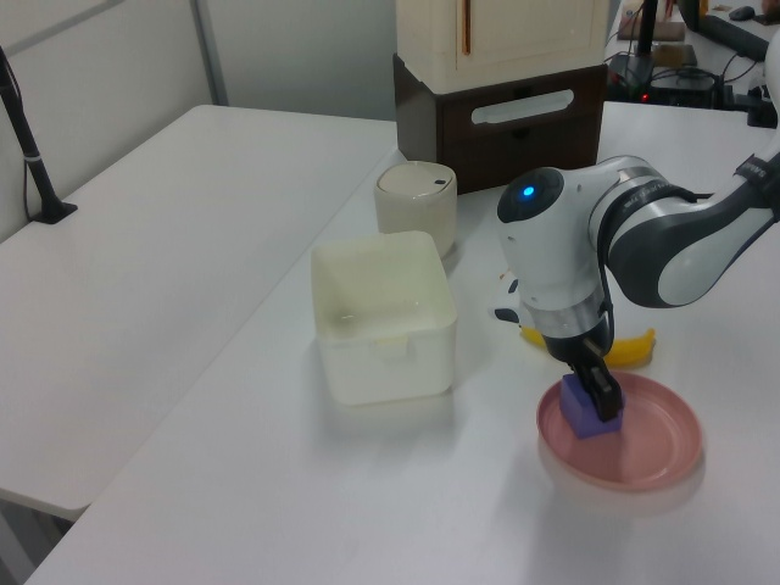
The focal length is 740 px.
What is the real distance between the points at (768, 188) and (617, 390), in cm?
28.5
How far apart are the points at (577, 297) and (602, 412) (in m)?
0.18
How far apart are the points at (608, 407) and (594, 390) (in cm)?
3.1
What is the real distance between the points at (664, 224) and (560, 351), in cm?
22.3
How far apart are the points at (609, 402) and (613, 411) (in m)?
0.03
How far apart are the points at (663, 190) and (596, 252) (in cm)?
9.8
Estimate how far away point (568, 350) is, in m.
0.83
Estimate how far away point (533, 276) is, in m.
0.75
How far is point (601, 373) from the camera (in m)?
0.85
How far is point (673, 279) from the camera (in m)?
0.66
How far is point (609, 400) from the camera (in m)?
0.84
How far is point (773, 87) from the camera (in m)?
0.69
